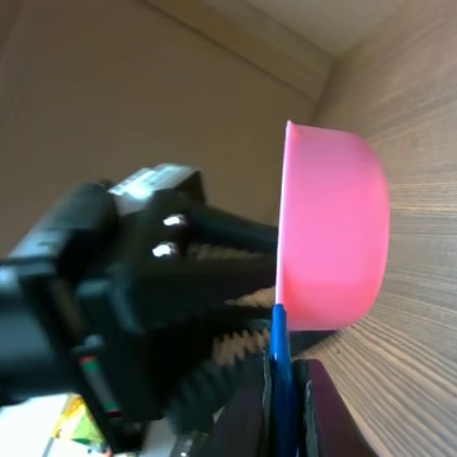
Q: how far do I still have to push forward to be even with the pink scoop
No need to be exact.
A: 0.03 meters or so.
Q: Based on this wrist cam shot, is the pink scoop left of where the TCP is now? Answer yes or no.
A: No.
